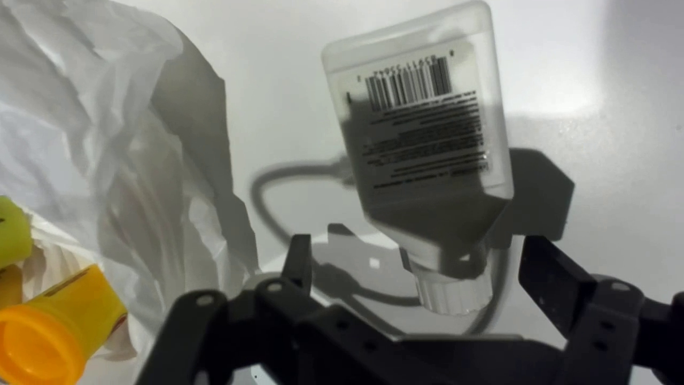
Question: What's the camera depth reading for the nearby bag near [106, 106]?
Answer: Estimated at 0.133 m.

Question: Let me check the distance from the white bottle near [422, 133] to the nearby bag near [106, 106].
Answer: It's about 0.108 m.

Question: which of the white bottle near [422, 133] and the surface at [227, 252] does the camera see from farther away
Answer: The surface at [227, 252] is further.

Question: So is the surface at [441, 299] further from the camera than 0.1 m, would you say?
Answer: Yes

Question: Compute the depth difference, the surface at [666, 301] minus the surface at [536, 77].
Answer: The gap is 0.026 m.

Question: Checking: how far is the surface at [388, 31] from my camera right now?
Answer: Around 0.125 m.

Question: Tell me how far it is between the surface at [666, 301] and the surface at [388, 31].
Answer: It's about 0.176 m.

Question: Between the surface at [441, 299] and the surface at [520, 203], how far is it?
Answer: Straight line: 0.056 m.

